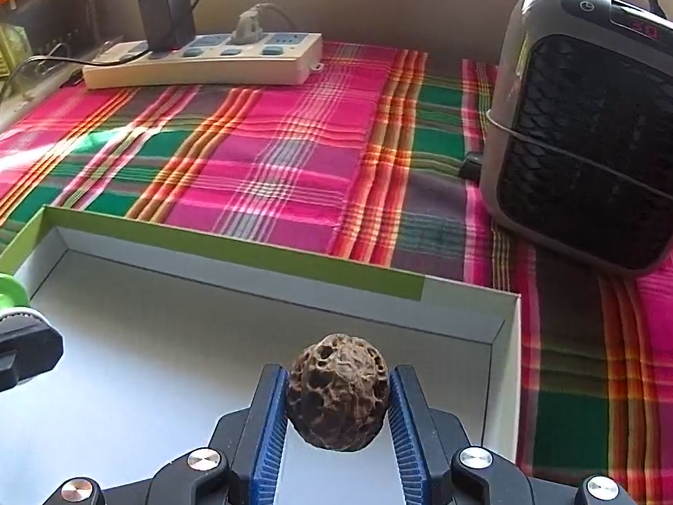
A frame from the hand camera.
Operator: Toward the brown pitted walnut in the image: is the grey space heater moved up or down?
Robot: Down.
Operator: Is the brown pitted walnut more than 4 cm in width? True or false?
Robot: False.
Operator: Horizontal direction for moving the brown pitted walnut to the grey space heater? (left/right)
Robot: Right.
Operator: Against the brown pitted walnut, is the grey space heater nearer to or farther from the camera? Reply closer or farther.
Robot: Farther.
